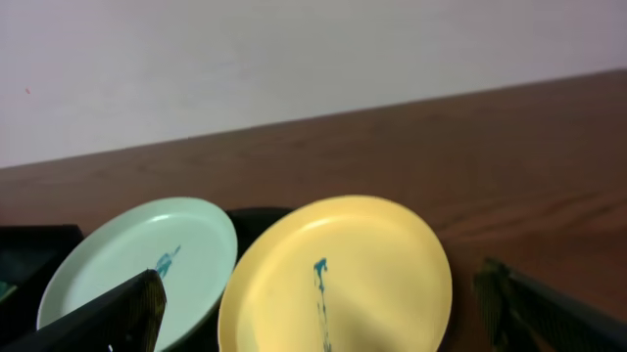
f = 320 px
Tool tip moves 0.17 metres along its heading. Still short of the yellow plate seen at <343, 284> afterwards? No
Tool tip moves 0.4 metres along its heading. Still short of the back mint plate seen at <137, 259> afterwards? No
does the gripper need to shift left to line up with the yellow plate seen at <343, 284> No
